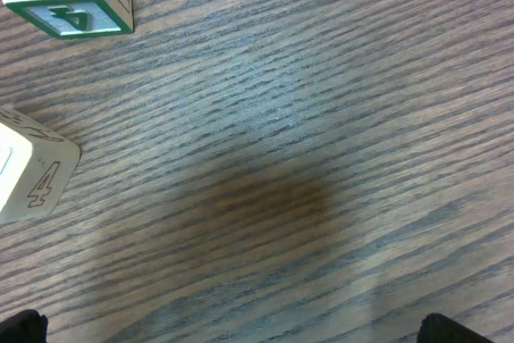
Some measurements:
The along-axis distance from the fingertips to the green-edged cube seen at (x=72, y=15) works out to 5.8 centimetres.
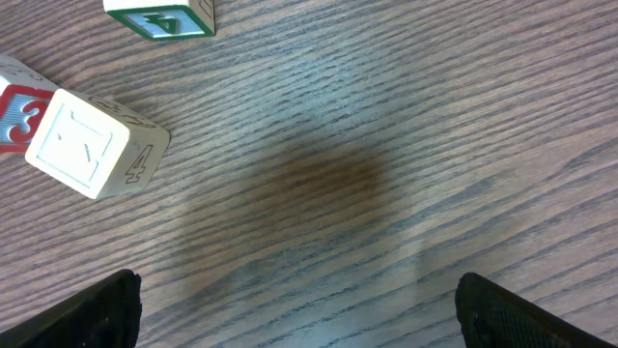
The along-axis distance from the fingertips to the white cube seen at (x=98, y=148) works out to 3.1 centimetres.
